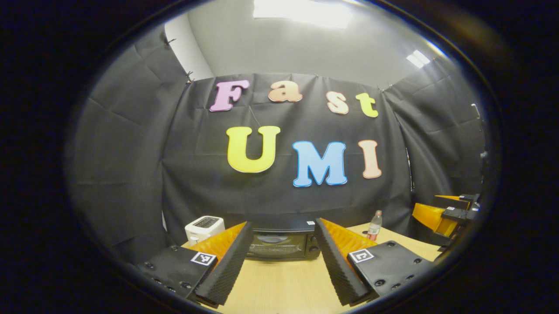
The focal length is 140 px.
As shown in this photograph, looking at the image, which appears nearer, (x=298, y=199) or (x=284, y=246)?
(x=284, y=246)

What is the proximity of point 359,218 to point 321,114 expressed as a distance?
935 millimetres

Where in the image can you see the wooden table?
(279, 288)

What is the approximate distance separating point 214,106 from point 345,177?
46.63 inches

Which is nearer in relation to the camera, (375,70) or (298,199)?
(298,199)

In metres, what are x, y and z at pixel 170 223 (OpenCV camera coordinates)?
(-0.809, 0.534, 0.688)

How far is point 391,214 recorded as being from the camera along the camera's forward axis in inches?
31.25

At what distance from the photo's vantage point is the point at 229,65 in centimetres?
227.8

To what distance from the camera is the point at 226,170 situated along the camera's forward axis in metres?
0.832

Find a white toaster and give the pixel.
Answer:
(204, 227)

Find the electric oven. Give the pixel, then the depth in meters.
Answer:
(281, 244), 0.475 meters

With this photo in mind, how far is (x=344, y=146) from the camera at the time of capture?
3.047 feet

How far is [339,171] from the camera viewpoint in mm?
882

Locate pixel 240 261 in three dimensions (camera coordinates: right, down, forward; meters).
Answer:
(-0.034, 0.099, 0.086)

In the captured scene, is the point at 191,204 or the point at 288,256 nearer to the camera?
the point at 288,256

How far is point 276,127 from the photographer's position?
932mm

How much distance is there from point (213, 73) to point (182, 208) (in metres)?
3.343

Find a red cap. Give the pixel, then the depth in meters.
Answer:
(378, 213), 0.544 meters

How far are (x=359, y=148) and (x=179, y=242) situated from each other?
160.5cm

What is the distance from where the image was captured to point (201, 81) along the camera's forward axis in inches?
42.97

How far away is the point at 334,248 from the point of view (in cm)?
7.9
